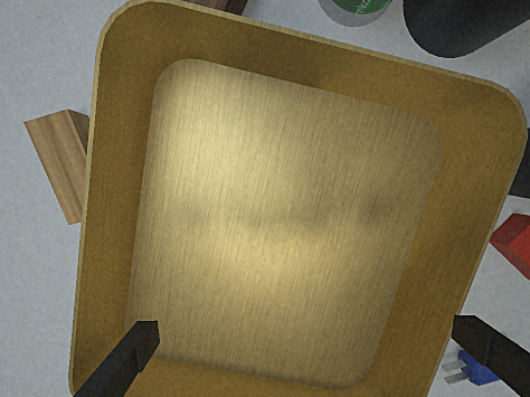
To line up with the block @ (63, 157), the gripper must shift left.
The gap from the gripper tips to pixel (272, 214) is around 11.1 cm.
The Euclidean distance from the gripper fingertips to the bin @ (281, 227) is 10.9 cm.
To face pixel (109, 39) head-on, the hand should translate 8.8 cm left and 11.8 cm up.
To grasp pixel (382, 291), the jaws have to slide right.
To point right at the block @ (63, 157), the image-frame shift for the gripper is up.
